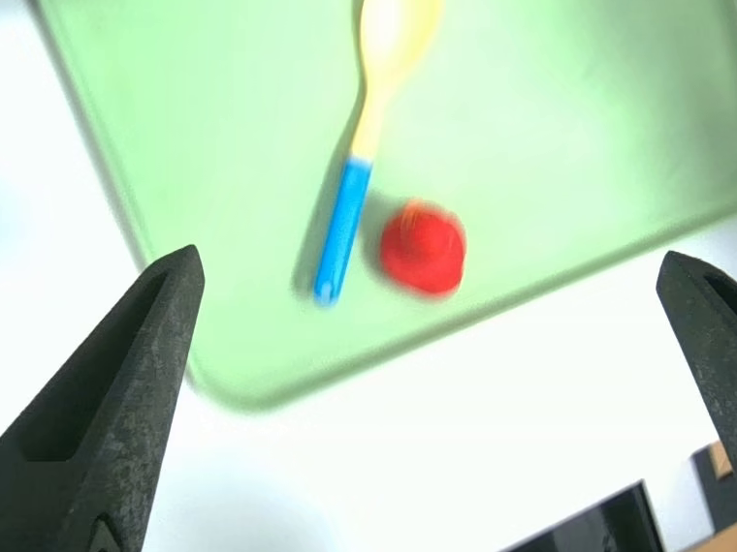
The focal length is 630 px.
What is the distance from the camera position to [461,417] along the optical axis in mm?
366

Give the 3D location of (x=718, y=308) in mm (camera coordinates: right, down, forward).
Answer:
(57, 5, 100)

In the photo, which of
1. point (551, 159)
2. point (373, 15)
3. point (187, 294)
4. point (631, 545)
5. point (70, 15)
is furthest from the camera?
point (631, 545)

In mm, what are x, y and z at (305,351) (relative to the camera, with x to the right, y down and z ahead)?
(-34, 41, 340)

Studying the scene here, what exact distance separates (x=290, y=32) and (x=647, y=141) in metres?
0.23

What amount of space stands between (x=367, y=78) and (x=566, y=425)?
23.9 centimetres

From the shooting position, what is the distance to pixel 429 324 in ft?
1.17

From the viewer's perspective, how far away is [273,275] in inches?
13.13

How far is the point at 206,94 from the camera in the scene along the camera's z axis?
12.61 inches

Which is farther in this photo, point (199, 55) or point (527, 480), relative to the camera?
point (527, 480)

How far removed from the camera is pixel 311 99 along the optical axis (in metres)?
0.33

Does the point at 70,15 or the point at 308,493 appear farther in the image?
the point at 308,493

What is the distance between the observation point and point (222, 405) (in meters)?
0.33

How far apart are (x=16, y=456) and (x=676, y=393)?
41.4cm

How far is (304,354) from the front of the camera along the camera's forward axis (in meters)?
0.34

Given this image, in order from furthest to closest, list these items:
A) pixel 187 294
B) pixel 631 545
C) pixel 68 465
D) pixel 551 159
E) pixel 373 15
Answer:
1. pixel 631 545
2. pixel 551 159
3. pixel 373 15
4. pixel 187 294
5. pixel 68 465

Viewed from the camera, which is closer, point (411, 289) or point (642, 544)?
point (411, 289)

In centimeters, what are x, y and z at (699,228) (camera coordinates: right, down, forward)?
(21.6, -3.1, 40.1)

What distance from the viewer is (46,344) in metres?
0.31

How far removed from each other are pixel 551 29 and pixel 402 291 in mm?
178

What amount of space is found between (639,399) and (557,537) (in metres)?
0.10

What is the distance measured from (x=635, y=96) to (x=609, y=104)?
0.065 ft

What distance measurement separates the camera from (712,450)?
0.41 metres
